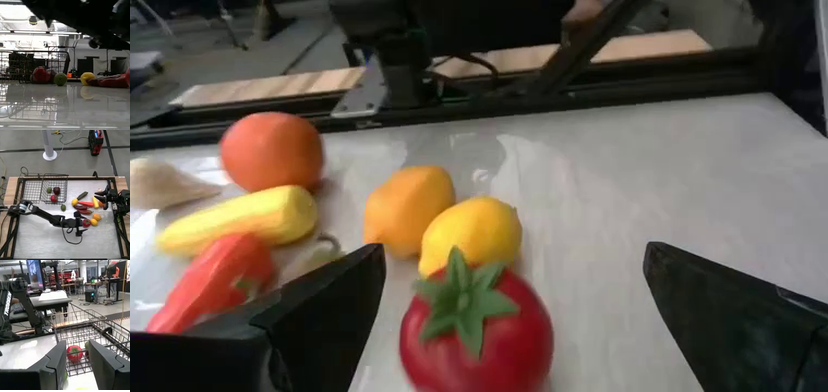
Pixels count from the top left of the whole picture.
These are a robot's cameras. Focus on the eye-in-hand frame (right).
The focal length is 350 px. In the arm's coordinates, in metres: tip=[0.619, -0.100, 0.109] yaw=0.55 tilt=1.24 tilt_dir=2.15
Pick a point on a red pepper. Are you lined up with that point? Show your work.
Red pepper: pixel (211, 277)
Where the gripper would land if lowered straight down: (520, 327)
Error right in the picture ≈ -0.175 m
Error up in the picture ≈ 0.057 m
Picture right, in the arm's axes = (cos(yaw), sin(yaw)) = (cos(0.55), sin(0.55)) = (0.853, 0.523)
Picture up, in the arm's axes = (-sin(yaw), cos(yaw)) = (-0.523, 0.853)
Move = error right * picture right + error up * picture up = -0.175 * (0.853, 0.523) + 0.057 * (-0.523, 0.853) = (-0.179, -0.043) m
New position = tip + move = (0.619, -0.100) + (-0.179, -0.043) = (0.440, -0.143) m
Length of the move = sqrt((-0.179)^2 + (-0.043)^2) = 0.184 m
Lined up (within 0.02 m)? 0.184 >= 0.02, so no
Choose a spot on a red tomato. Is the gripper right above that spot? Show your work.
Red tomato: pixel (477, 328)
Where the gripper would land if lowered straight down: (520, 327)
Error right in the picture ≈ -0.016 m
Error up in the picture ≈ -0.001 m
Picture right, in the arm's axes = (cos(yaw), sin(yaw)) = (cos(0.55), sin(0.55)) = (0.853, 0.523)
Picture up, in the arm's axes = (-sin(yaw), cos(yaw)) = (-0.523, 0.853)
Move = error right * picture right + error up * picture up = -0.016 * (0.853, 0.523) + (-0.001) * (-0.523, 0.853) = (-0.013, -0.009) m
New position = tip + move = (0.619, -0.100) + (-0.013, -0.009) = (0.606, -0.109) m
Length of the move = sqrt((-0.013)^2 + (-0.009)^2) = 0.016 m
Lined up (within 0.02 m)? 0.016 < 0.02, so yes
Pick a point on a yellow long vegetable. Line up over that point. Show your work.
Yellow long vegetable: pixel (240, 219)
Where the gripper would land if lowered straight down: (520, 327)
Error right in the picture ≈ -0.186 m
Error up in the picture ≈ 0.108 m
Picture right, in the arm's axes = (cos(yaw), sin(yaw)) = (cos(0.55), sin(0.55)) = (0.853, 0.523)
Picture up, in the arm's axes = (-sin(yaw), cos(yaw)) = (-0.523, 0.853)
Move = error right * picture right + error up * picture up = -0.186 * (0.853, 0.523) + 0.108 * (-0.523, 0.853) = (-0.215, -0.005) m
New position = tip + move = (0.619, -0.100) + (-0.215, -0.005) = (0.404, -0.105) m
Length of the move = sqrt((-0.215)^2 + (-0.005)^2) = 0.215 m
Lined up to begin with (within 0.02 m)? 0.215 >= 0.02, so no
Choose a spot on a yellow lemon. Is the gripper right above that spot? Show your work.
Yellow lemon: pixel (470, 231)
Where the gripper would land if lowered straight down: (520, 327)
Error right in the picture ≈ -0.021 m
Error up in the picture ≈ 0.065 m
Picture right, in the arm's axes = (cos(yaw), sin(yaw)) = (cos(0.55), sin(0.55)) = (0.853, 0.523)
Picture up, in the arm's axes = (-sin(yaw), cos(yaw)) = (-0.523, 0.853)
Move = error right * picture right + error up * picture up = -0.021 * (0.853, 0.523) + 0.065 * (-0.523, 0.853) = (-0.052, 0.044) m
New position = tip + move = (0.619, -0.100) + (-0.052, 0.044) = (0.567, -0.056) m
Length of the move = sqrt((-0.052)^2 + 0.044^2) = 0.068 m
Lined up (within 0.02 m)? 0.068 >= 0.02, so no
